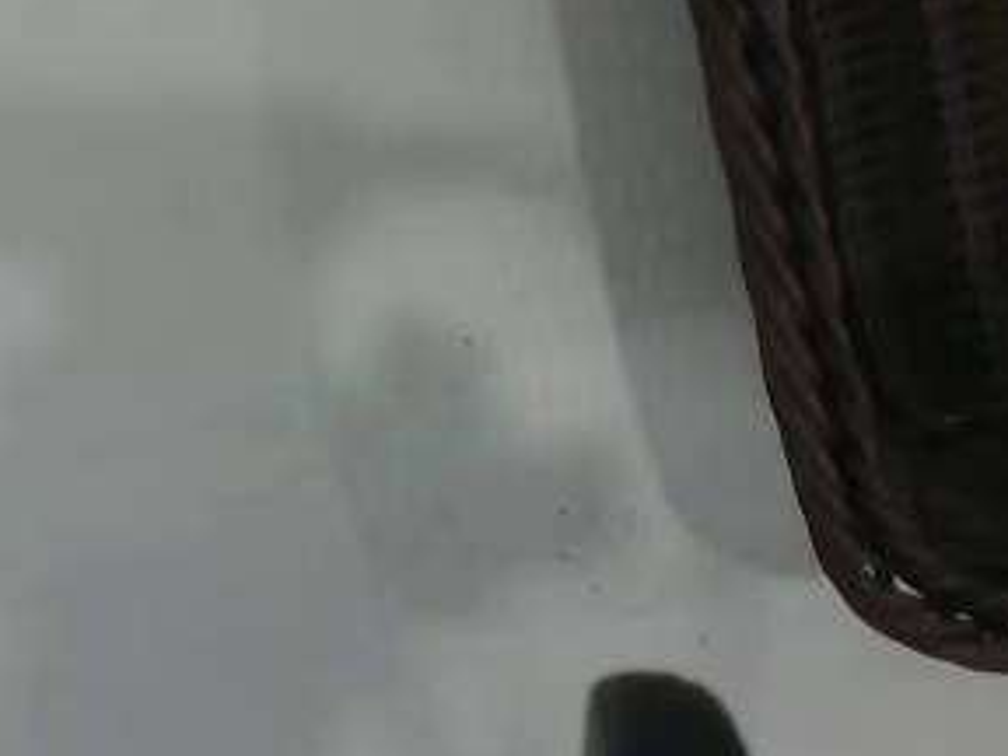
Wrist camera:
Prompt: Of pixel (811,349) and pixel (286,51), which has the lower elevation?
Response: pixel (286,51)

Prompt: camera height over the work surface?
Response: 46.7 centimetres

